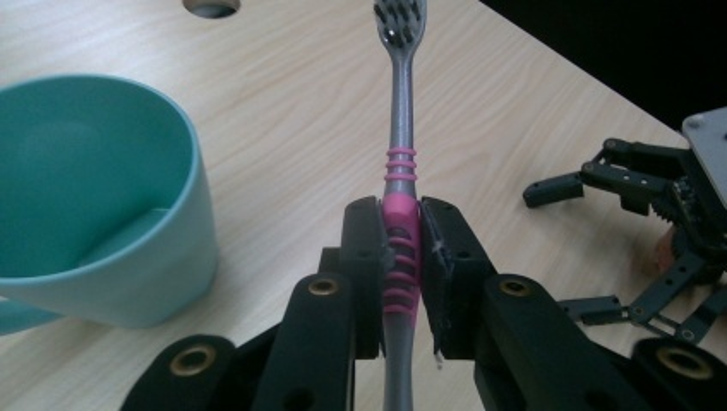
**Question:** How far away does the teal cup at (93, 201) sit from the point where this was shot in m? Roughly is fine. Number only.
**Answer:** 0.19

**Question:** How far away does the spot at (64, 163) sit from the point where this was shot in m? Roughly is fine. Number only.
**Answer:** 0.17

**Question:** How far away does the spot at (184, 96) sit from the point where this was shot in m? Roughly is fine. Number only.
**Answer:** 0.28

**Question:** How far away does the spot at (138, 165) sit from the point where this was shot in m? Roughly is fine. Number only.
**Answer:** 0.19

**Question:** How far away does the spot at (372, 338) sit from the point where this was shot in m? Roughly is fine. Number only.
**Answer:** 0.08

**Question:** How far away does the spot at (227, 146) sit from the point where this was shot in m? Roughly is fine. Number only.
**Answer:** 0.26

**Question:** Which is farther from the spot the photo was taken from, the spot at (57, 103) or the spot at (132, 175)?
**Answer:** spot at (132, 175)

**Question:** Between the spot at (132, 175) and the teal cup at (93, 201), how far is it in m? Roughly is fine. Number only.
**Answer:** 0.02

